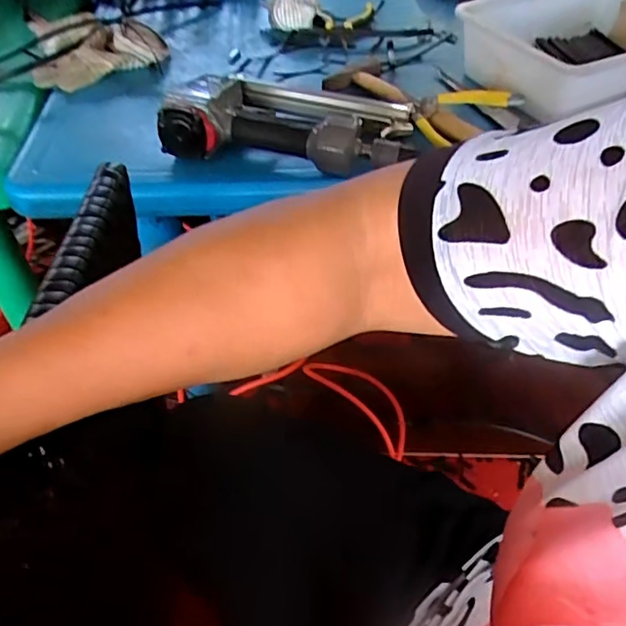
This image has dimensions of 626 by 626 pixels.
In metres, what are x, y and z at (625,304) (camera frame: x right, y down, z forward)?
(0.105, -0.003, 0.195)

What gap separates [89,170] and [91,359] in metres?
0.434

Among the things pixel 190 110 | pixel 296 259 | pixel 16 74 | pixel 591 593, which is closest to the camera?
pixel 591 593

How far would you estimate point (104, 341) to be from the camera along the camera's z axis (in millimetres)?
220

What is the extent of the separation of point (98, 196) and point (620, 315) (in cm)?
29.6

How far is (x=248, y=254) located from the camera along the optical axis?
23.7 cm

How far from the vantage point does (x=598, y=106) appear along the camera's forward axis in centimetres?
66.9

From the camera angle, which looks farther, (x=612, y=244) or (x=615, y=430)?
(x=615, y=430)

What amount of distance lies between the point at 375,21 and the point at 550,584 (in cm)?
79.7

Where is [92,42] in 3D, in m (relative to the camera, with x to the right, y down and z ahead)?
(-0.279, -0.342, 0.733)

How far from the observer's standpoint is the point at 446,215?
0.722 ft

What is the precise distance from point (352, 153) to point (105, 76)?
0.357m

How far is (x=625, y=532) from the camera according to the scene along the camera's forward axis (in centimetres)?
18.3

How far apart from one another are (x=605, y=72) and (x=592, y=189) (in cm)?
54.6

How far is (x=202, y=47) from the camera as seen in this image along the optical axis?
2.606ft

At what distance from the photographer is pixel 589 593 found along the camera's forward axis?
185 millimetres

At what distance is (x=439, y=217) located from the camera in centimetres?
22.2

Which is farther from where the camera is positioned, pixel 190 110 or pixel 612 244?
pixel 190 110

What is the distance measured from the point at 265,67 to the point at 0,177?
1.126 ft

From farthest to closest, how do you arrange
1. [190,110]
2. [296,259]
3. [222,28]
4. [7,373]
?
[222,28] → [190,110] → [296,259] → [7,373]

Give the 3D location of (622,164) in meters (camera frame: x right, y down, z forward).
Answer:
(0.100, -0.048, 0.188)

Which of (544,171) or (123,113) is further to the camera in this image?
(123,113)

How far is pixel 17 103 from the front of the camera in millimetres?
713
